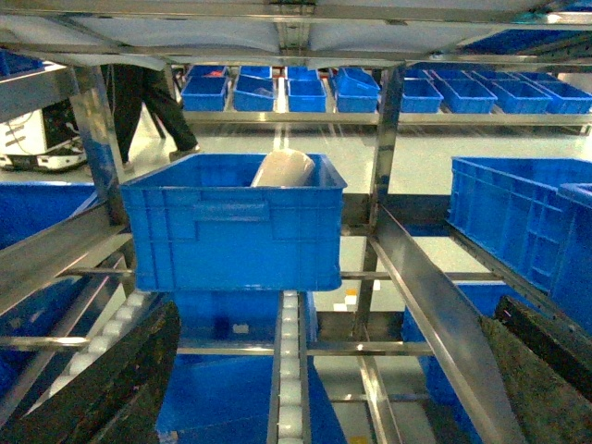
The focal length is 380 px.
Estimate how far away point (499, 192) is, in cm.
70.7
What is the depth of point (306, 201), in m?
0.521
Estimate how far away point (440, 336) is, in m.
0.502
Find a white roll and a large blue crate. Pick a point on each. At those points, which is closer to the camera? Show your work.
White roll: pixel (290, 413), depth ≈ 37.0 cm
Large blue crate: pixel (210, 231), depth ≈ 53.4 cm
Compare the depths: 37.0 < 53.4
Closer to the camera: white roll
